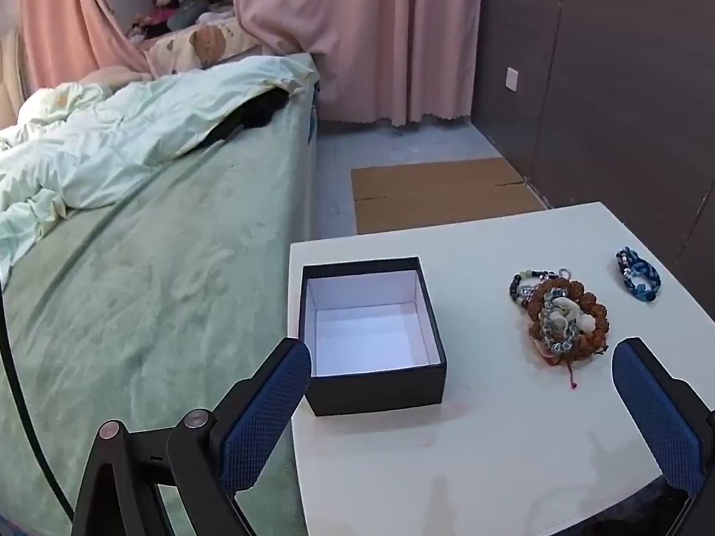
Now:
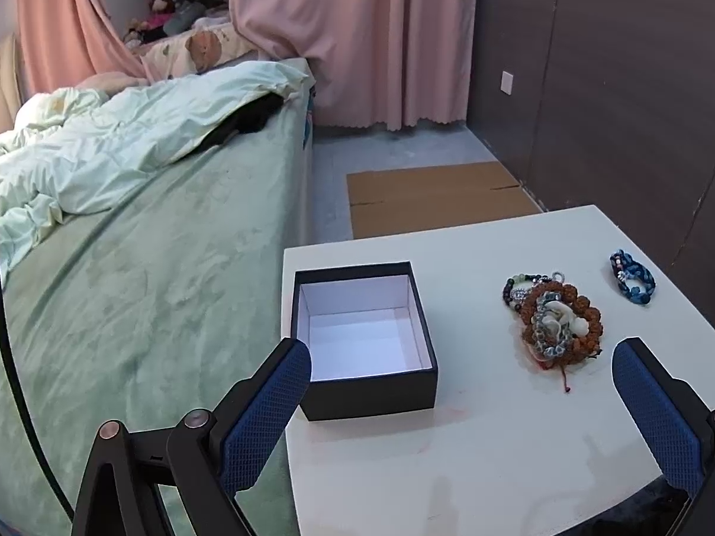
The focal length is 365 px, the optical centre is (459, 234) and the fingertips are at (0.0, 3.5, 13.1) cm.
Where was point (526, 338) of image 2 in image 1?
[533, 334]
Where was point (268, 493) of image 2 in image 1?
[271, 488]
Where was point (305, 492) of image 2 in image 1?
[310, 486]
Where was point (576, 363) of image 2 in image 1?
[582, 359]
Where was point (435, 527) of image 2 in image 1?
[436, 523]
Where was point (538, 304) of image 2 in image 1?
[546, 300]
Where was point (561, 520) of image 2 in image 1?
[564, 516]
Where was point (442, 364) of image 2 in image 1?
[450, 359]
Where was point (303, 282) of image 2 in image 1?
[311, 277]
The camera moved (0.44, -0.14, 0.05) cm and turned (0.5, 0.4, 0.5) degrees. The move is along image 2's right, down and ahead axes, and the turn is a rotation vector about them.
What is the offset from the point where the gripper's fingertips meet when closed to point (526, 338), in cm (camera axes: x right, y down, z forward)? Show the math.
Same point in image 1: (533, 334)
Lens distortion: small
With the camera's turn undone = (533, 334) rotated by (-0.5, -0.4, -0.5) degrees = (531, 337)
Parallax in x = 531 - 526 = 5 px, too small to triangulate
Depth ≈ 31.5 cm
Right of the camera ≈ 6.0 cm
Down from the camera ≈ 9.3 cm
From the fingertips = (right, down, depth) - fingertips = (6.0, 9.3, 31.5) - (0.0, 3.5, 13.1) = (6.0, 5.8, 18.4) cm
Is that point where the fingertips would close? no
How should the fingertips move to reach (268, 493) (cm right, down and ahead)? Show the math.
Same point in image 1: (271, 488)
Lens distortion: too large to triangulate
Depth ≈ 19.0 cm
Right of the camera ≈ -14.0 cm
Down from the camera ≈ 19.0 cm
From the fingertips = (right, down, depth) - fingertips = (-14.0, 19.0, 19.0) - (0.0, 3.5, 13.1) = (-14.0, 15.5, 5.9) cm
Is that point where the fingertips would close? no
